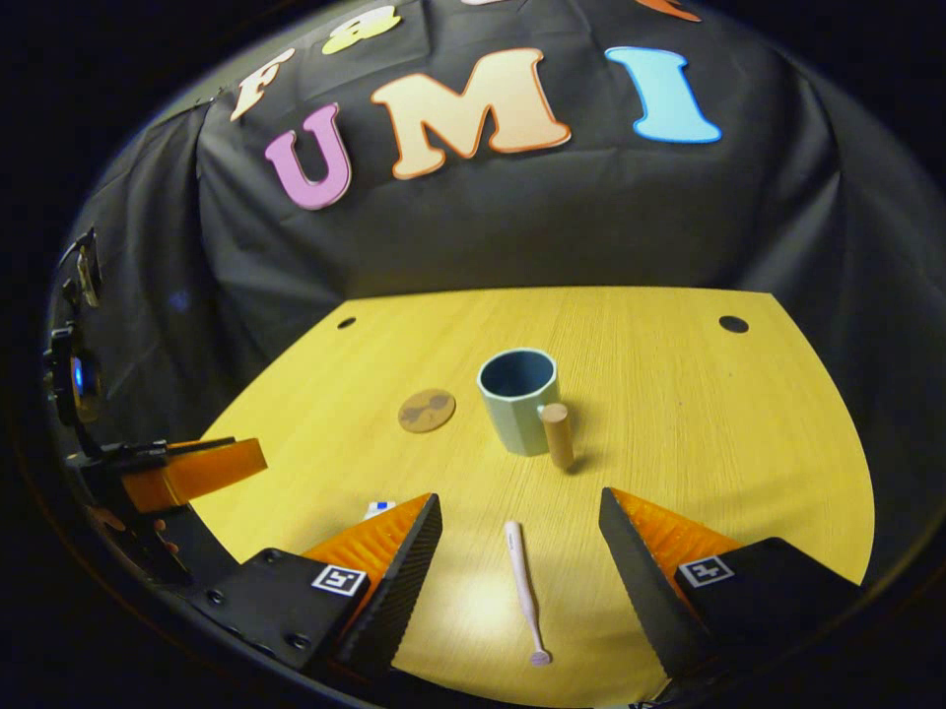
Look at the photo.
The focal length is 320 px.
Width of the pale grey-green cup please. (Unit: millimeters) 61 millimeters.
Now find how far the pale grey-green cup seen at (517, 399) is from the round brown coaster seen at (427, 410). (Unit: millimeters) 187 millimeters.
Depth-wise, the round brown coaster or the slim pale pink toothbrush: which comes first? The slim pale pink toothbrush.
